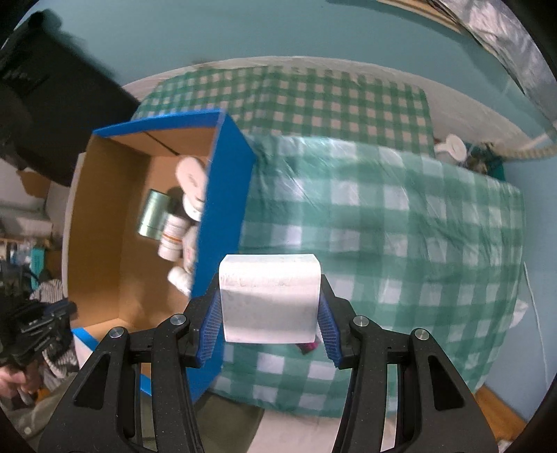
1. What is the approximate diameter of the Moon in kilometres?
About 3,475 kilometres
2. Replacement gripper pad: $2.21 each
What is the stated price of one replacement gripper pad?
$2.21
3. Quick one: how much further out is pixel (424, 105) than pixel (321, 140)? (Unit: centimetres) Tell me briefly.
by 26 cm
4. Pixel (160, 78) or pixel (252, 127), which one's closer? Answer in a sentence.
Pixel (252, 127) is in front.
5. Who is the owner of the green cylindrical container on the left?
The photo does not show this.
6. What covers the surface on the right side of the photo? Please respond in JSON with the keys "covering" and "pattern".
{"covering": "cloth", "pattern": "green and white checks"}
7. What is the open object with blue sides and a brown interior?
A box
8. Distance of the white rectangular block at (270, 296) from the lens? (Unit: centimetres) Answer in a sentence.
Its depth is about 10 cm.
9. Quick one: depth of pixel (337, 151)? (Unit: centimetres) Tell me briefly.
25 cm.
